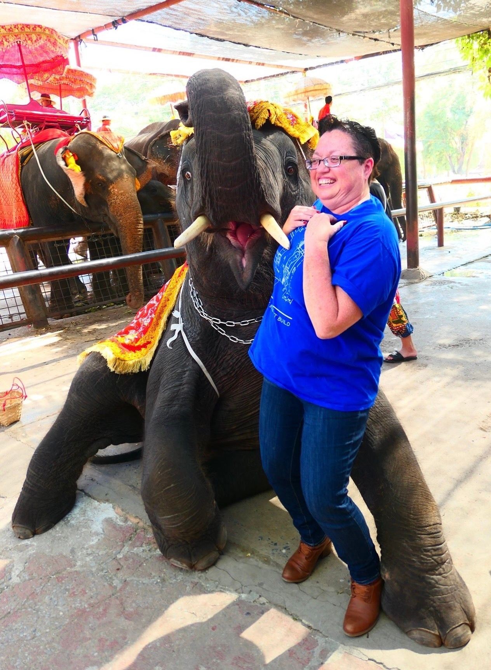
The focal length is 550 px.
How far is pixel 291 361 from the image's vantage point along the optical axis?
1463 millimetres

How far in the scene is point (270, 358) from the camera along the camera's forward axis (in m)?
1.56

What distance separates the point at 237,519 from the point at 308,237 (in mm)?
1362

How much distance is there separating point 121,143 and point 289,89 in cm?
763

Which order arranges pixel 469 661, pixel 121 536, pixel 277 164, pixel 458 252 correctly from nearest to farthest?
1. pixel 469 661
2. pixel 277 164
3. pixel 121 536
4. pixel 458 252

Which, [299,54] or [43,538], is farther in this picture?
[299,54]

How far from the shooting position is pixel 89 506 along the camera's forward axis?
2.48 m

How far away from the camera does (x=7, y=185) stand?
676cm

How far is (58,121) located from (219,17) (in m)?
2.81

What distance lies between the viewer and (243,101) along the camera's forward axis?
5.18 feet

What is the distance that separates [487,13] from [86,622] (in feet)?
32.0

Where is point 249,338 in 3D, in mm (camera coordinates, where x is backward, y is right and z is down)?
(-2117, 14, 13)

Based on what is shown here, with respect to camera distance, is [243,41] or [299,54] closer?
[243,41]

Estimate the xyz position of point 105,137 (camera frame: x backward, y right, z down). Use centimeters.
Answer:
(-614, -155, -218)

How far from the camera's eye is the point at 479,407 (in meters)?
3.02

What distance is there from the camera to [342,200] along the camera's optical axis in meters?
1.42

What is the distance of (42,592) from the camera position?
1.95 m

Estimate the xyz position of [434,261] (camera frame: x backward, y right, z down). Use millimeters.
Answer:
(-7852, 2679, -1036)

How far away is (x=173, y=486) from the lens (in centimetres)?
194

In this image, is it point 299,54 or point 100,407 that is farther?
point 299,54

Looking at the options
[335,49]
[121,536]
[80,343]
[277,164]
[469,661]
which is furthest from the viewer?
[335,49]

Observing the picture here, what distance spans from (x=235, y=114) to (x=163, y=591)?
1552 millimetres

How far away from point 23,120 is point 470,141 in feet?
163
